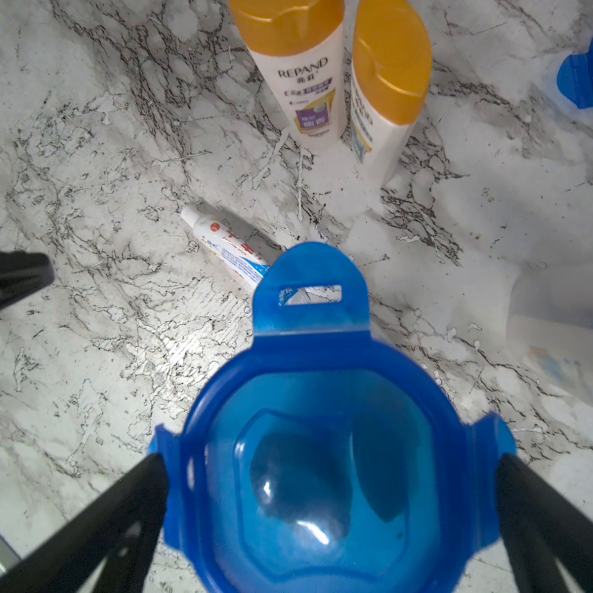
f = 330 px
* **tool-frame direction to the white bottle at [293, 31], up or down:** up
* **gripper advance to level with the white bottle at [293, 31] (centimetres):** 9
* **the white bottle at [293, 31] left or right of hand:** left
